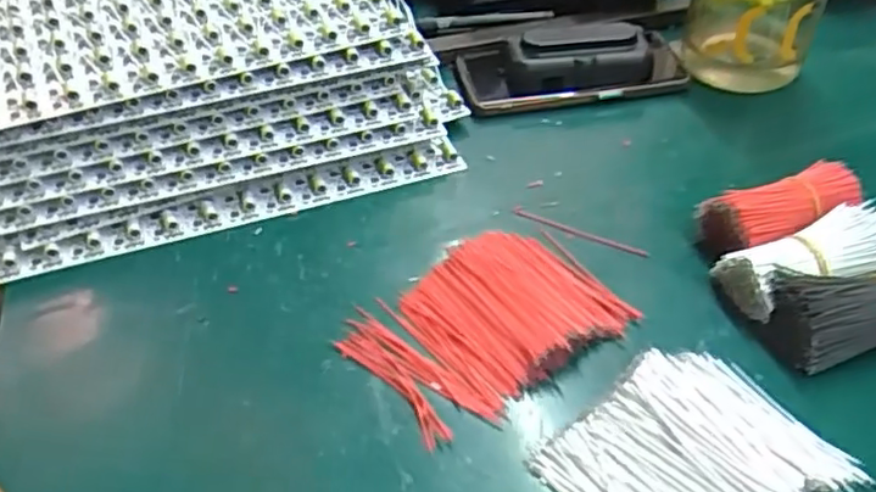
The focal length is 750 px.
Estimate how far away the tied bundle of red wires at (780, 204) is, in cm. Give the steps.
Opposite edges: (696, 234), (860, 181)
Actual span: about 9.7 cm
Span in the image = sqrt((860 - 696)^2 + (234 - 181)^2) = 172 px
Distance = focal length * actual span / span in the image = 750 * 9.7 / 172 = 42.3 cm
